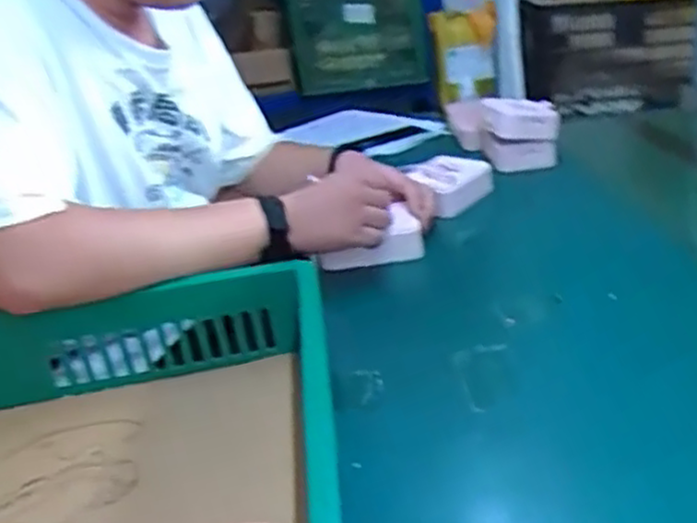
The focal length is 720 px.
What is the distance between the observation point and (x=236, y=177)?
1194 mm

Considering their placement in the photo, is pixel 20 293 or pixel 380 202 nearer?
pixel 20 293

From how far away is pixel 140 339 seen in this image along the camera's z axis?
947 mm

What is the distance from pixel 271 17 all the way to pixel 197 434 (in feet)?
6.451

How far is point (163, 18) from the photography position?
936mm

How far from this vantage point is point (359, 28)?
2485 mm

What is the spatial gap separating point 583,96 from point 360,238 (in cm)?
202.4

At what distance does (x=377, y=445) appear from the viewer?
614mm

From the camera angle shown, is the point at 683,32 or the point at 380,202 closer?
the point at 380,202

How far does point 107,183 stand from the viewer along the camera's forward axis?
0.876 m

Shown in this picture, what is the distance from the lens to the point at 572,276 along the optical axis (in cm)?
80.8

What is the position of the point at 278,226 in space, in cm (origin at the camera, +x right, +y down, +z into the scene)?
(-7.0, -3.8, 81.8)

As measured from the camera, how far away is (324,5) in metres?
2.446

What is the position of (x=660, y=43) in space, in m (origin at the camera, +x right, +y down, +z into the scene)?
(1.048, -0.737, 2.295)

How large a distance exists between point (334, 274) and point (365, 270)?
0.039 meters

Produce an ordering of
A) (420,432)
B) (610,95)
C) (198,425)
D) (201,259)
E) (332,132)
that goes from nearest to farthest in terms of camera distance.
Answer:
1. (420,432)
2. (198,425)
3. (201,259)
4. (332,132)
5. (610,95)

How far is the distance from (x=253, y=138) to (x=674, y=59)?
1880mm

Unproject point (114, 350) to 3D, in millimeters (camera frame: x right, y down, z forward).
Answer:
(-276, 110, 954)

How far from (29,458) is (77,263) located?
0.610 feet

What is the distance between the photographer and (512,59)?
139.9cm

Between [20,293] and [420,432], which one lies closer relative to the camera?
[420,432]

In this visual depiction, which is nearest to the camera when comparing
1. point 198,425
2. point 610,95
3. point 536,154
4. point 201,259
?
point 198,425

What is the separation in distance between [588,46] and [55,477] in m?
2.314
